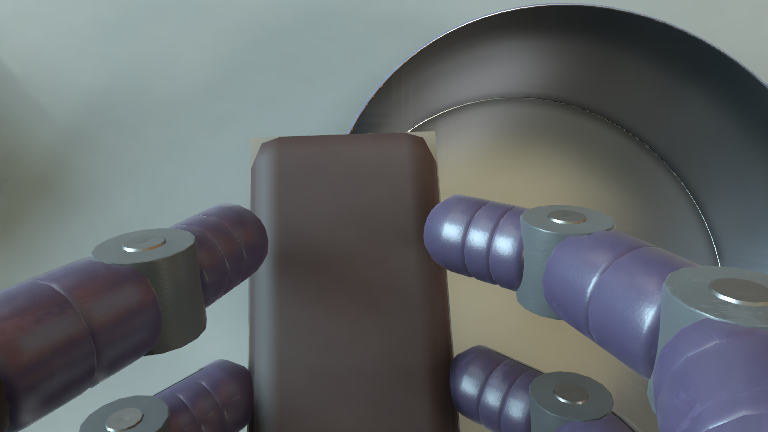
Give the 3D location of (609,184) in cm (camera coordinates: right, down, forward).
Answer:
(11.7, -1.6, 30.1)

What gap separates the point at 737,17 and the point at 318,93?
0.247 meters

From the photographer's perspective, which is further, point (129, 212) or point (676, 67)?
point (129, 212)

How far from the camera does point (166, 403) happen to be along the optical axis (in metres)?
0.138

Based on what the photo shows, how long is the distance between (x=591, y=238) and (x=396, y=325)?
2.40 inches

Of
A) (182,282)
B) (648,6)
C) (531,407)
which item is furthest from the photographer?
(648,6)

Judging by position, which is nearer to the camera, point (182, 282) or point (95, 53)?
point (182, 282)

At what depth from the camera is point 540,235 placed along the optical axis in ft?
0.385

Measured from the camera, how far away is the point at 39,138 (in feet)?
0.980

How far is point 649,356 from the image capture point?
0.093 meters

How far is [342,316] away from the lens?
153 mm

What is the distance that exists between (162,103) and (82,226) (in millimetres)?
75

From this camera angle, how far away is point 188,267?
4.39 inches

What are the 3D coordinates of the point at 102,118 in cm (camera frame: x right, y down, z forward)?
(-14.7, -5.1, 30.3)

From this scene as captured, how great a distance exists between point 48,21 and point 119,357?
11.38 inches

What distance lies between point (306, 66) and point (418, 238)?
0.186 meters

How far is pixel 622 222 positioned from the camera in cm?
29.6

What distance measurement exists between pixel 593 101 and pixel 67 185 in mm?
273

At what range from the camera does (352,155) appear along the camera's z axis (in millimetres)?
165

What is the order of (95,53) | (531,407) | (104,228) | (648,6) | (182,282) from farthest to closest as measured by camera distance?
1. (648,6)
2. (95,53)
3. (104,228)
4. (531,407)
5. (182,282)

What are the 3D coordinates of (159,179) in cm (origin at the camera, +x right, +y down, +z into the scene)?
(-11.5, -1.9, 29.5)

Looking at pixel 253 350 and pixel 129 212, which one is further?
pixel 129 212

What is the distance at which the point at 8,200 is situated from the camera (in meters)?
0.289
